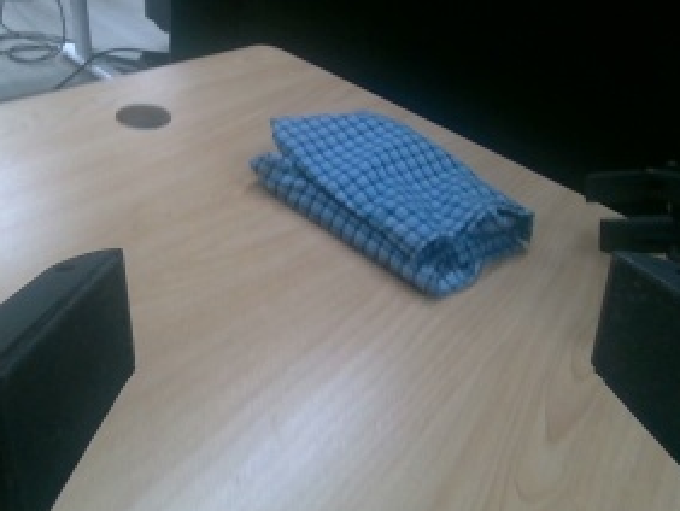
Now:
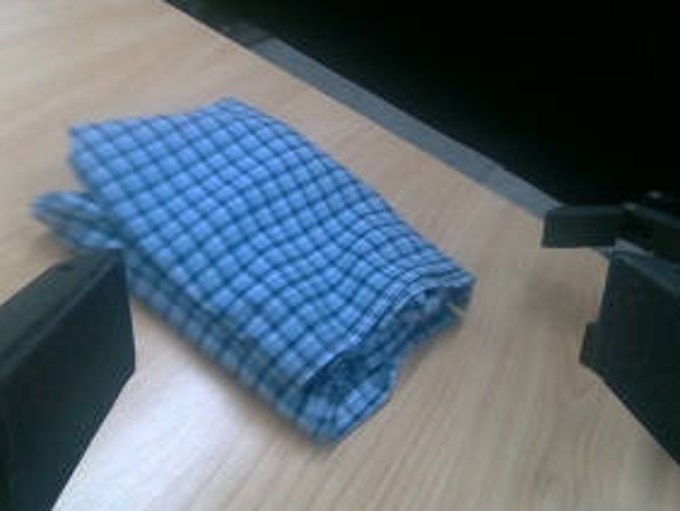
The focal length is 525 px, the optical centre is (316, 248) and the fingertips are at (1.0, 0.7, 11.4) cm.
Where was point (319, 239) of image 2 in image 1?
[425, 185]
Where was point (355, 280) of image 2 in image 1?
[451, 205]
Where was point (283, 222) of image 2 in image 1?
[403, 174]
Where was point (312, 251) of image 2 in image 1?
[422, 190]
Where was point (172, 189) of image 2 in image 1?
[333, 153]
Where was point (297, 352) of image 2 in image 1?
[416, 232]
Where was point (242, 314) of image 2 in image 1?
[380, 215]
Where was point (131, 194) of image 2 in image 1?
[310, 154]
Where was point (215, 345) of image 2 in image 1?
[362, 238]
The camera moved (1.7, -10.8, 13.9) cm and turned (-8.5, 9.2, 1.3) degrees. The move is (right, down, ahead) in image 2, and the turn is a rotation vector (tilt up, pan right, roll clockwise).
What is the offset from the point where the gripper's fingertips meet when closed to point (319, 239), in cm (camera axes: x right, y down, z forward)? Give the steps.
Match in image 1: (425, 185)
Lens distortion: small
Without the rotation = (425, 185) rotated by (8.5, -9.2, -1.3) degrees = (339, 104)
Parallax in y = 104 - 239 = -135 px
Pixels from centre = 104 - 248 = -144 px
Depth = (focal length * move down - pixels from centre * move ahead) / parallax = (525 * (-10.8) - (-144) * 13.9) / (-135) = (-5670 - (-2001.6)) / (-135) = -3668.4 / (-135) = 27.2 cm
Right of the camera = (x - centre x) * depth / focal length = (319 - 316) * 27.2 / 525 = 0.2 cm
Down from the camera = (y - centre y) * depth / focal length = (239 - 248) * 27.2 / 525 = -0.5 cm
Offset = (right, down, depth) - fingertips = (0.2, -0.5, 27.2) - (1.0, 0.7, 11.4) = (-0.8, -1.2, 15.8) cm
Between the fingers? no
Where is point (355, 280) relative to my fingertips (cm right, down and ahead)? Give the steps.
Match in image 1: (451, 205)
Lens distortion: small
Without the rotation = (451, 205) rotated by (8.5, -9.2, -1.3) degrees = (364, 125)
Parallax in y = 125 - 280 = -155 px
Pixels from centre = 125 - 248 = -123 px
Depth = (focal length * move down - pixels from centre * move ahead) / parallax = (525 * (-10.8) - (-123) * 13.9) / (-155) = (-5670 - (-1709.7)) / (-155) = -3960.3 / (-155) = 25.6 cm
Right of the camera = (x - centre x) * depth / focal length = (355 - 316) * 25.6 / 525 = 1.9 cm
Down from the camera = (y - centre y) * depth / focal length = (280 - 248) * 25.6 / 525 = 1.6 cm
Offset = (right, down, depth) - fingertips = (1.9, 1.6, 25.6) - (1.0, 0.7, 11.4) = (0.9, 0.9, 14.2) cm
Between the fingers? no
